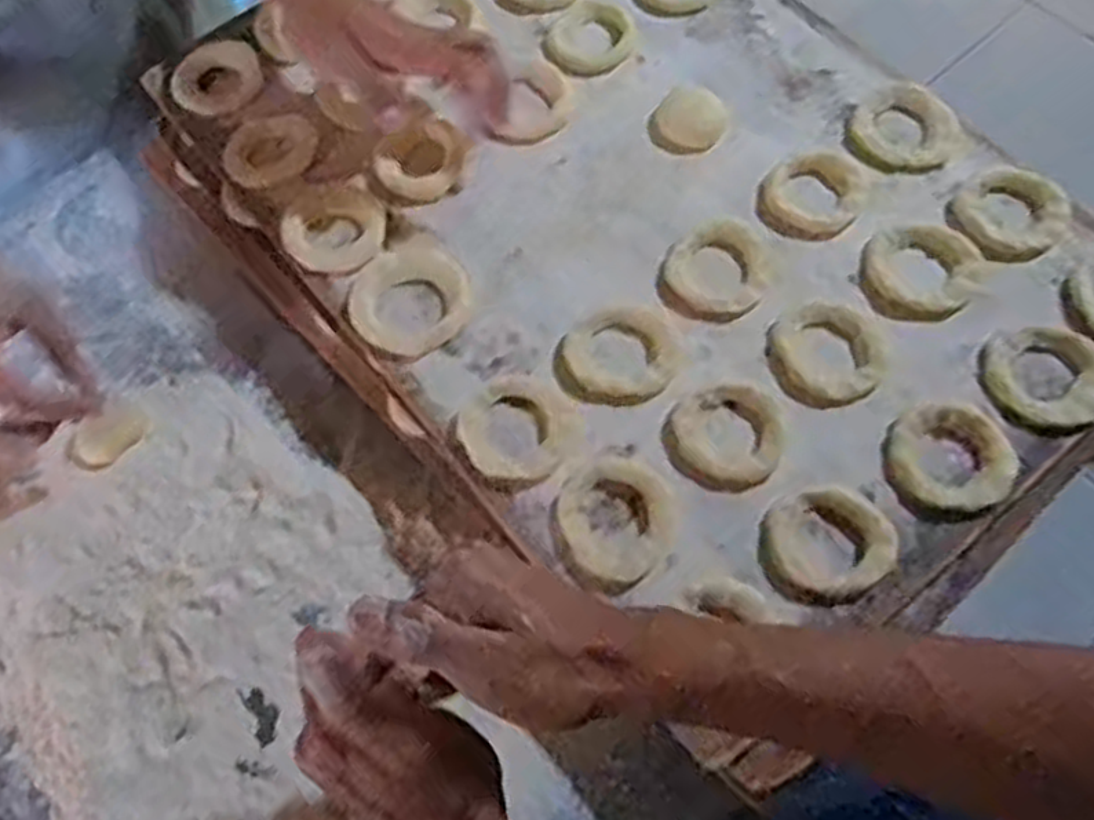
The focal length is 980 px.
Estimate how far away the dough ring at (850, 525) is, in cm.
52.4
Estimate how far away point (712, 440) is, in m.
0.551
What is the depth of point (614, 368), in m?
0.578
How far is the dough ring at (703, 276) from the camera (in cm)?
61.0
